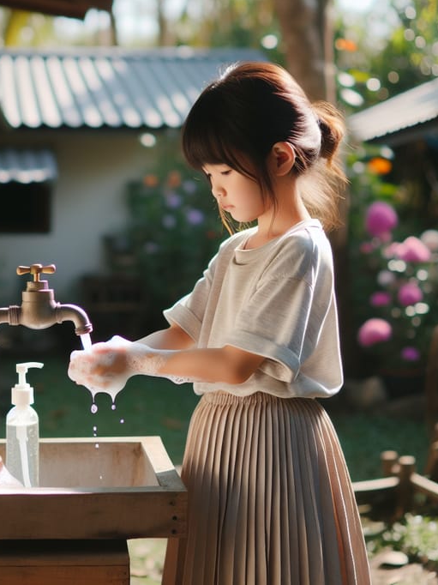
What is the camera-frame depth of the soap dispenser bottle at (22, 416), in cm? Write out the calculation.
Edges: (28, 362), (25, 487)
Physical size parallel to the image plane: about 26.9 cm
Size in the image = sqrt((28 - 25)^2 + (487 - 362)^2) = 125 px
Focal length: about 850 px
Distance = focal length * physical size / size in the image = 850 * 26.9 / 125 = 182.9 cm
